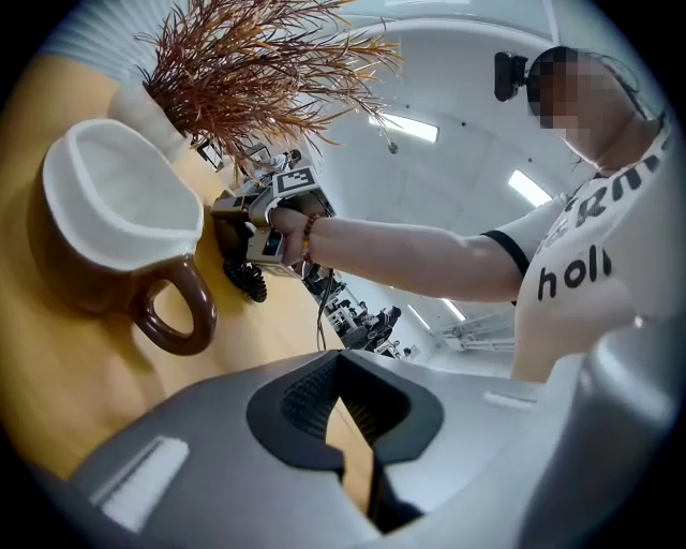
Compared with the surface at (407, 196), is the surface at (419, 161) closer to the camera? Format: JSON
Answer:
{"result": true}
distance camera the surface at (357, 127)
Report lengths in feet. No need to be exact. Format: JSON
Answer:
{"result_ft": 10}
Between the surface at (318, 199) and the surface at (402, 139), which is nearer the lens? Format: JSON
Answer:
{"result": "surface at (318, 199)"}
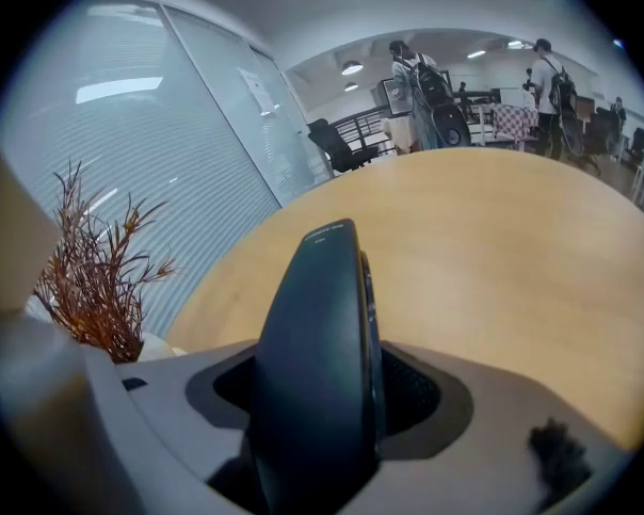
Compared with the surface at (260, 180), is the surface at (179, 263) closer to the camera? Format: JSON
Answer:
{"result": true}
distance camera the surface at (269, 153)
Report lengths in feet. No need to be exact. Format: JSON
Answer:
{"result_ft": 3}
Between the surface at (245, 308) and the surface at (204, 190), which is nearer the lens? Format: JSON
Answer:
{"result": "surface at (245, 308)"}
